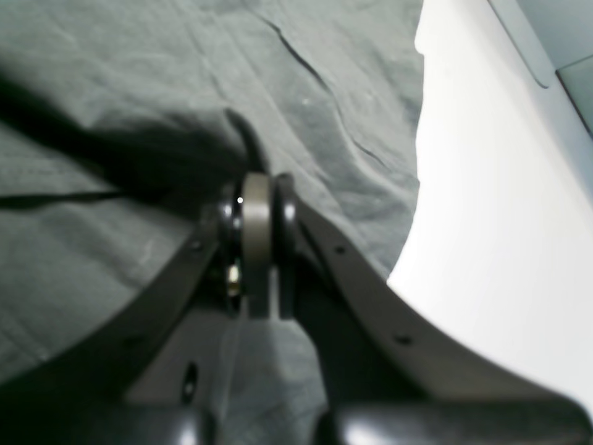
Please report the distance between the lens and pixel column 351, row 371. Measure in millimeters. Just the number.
70

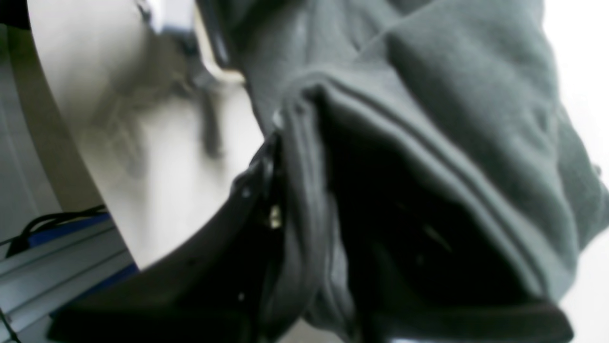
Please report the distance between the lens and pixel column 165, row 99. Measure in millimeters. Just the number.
189

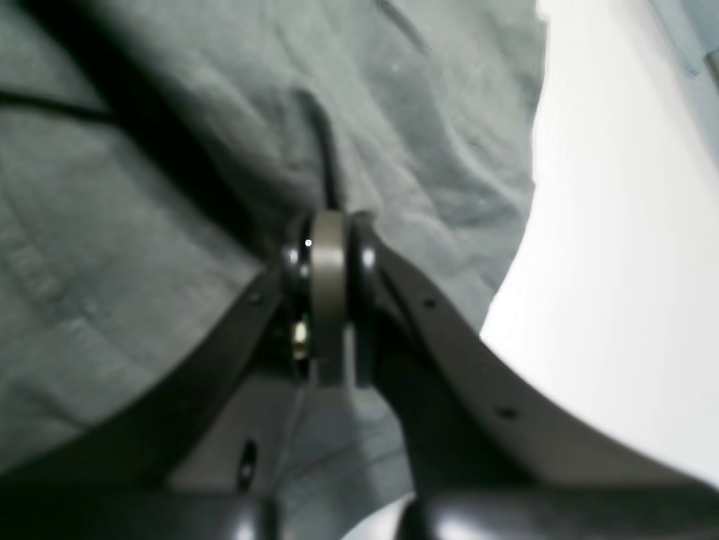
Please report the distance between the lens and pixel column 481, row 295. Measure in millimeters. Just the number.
190

